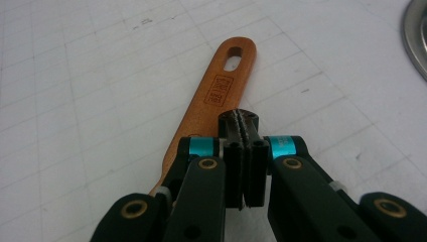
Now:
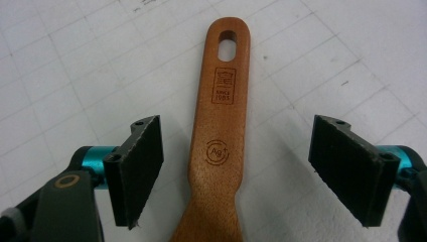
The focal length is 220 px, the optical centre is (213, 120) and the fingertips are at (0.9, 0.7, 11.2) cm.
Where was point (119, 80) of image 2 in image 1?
[107, 79]
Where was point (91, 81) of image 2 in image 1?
[85, 78]
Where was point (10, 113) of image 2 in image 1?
[17, 99]
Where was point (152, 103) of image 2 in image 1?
[128, 98]
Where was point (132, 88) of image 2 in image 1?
[116, 85]
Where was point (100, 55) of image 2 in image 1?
[98, 60]
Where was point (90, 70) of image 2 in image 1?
[87, 70]
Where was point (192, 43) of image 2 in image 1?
[173, 54]
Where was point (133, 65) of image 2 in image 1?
[121, 68]
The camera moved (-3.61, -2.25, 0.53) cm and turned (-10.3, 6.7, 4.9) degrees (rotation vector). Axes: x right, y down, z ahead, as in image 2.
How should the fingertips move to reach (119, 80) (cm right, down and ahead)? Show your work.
Same point in image 1: (107, 79)
Lens distortion: small
With the camera's turn undone = (107, 79) rotated by (10.3, -6.7, -4.9) degrees = (61, 43)
Shift in x = 61 - 119 = -58 px
Pixels from centre = 61 - 213 = -152 px
Depth = (focal length * move right - pixels from centre * move ahead) / shift = (220 * (-3.61) - (-152) * 0.53) / (-58) = (-794.2 - (-80.56)) / (-58) = -713.64 / (-58) = 12.3 cm
Right of the camera = (x - centre x) * depth / focal length = (119 - 213) * 12.3 / 220 = -5.3 cm
Down from the camera = (y - centre y) * depth / focal length = (80 - 120) * 12.3 / 220 = -2.2 cm
Offset = (right, down, depth) - fingertips = (-5.3, -2.2, 12.3) - (0.9, 0.7, 11.2) = (-6.2, -2.9, 1.1) cm
Between the fingers? no
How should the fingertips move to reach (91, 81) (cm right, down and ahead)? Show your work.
Same point in image 1: (85, 78)
Lens distortion: small
With the camera's turn undone = (85, 78) rotated by (10.3, -6.7, -4.9) degrees = (34, 44)
Shift in x = 34 - 91 = -57 px
Pixels from centre = 34 - 213 = -179 px
Depth = (focal length * move right - pixels from centre * move ahead) / shift = (220 * (-3.61) - (-179) * 0.53) / (-57) = (-794.2 - (-94.87)) / (-57) = -699.33 / (-57) = 12.3 cm
Right of the camera = (x - centre x) * depth / focal length = (91 - 213) * 12.3 / 220 = -6.8 cm
Down from the camera = (y - centre y) * depth / focal length = (81 - 120) * 12.3 / 220 = -2.2 cm
Offset = (right, down, depth) - fingertips = (-6.8, -2.2, 12.3) - (0.9, 0.7, 11.2) = (-7.7, -2.9, 1.1) cm
Between the fingers? no
